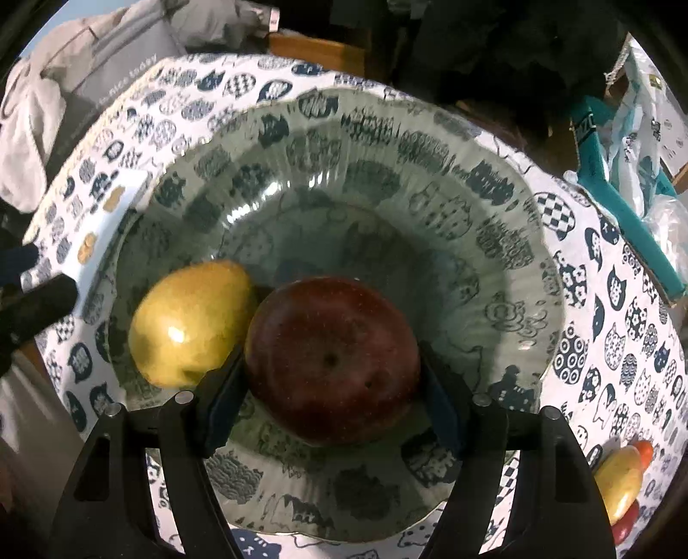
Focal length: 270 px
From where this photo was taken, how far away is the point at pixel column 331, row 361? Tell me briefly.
8.3 cm.
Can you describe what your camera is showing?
My black gripper fingers are on either side of a dark red, round fruit in a clear bowl that also holds a yellow fruit, on a table with a cat-patterned cloth.
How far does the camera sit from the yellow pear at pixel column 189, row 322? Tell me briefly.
About 10.7 cm.
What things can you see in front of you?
Clear bowl, fruits, cat-print tablecloth, teal box, grey cloth
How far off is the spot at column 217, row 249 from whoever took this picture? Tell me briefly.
That's 18.0 cm.
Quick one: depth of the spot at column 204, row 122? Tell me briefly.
20.8 cm or so.
